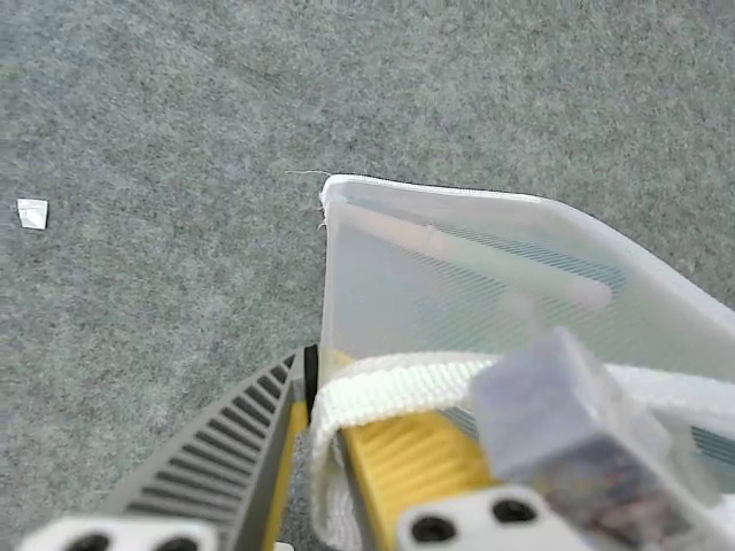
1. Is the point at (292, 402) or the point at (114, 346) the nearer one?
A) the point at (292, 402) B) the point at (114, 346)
A)
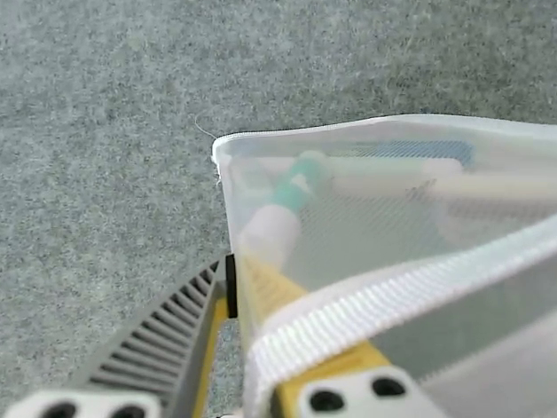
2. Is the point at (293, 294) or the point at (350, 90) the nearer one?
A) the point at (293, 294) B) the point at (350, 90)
A)
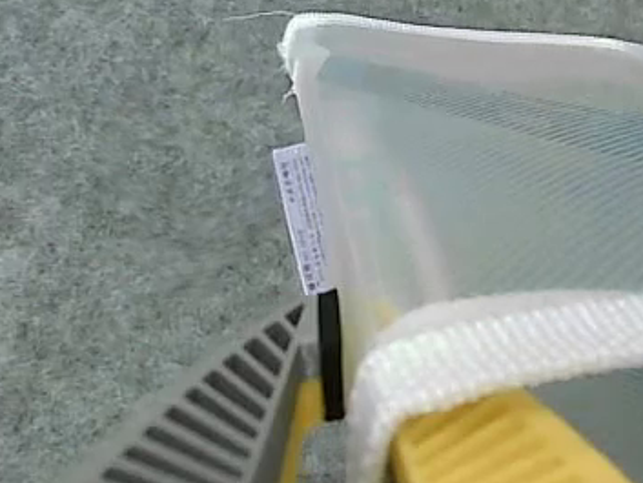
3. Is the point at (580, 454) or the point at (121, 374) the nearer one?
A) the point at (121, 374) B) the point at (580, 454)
B)
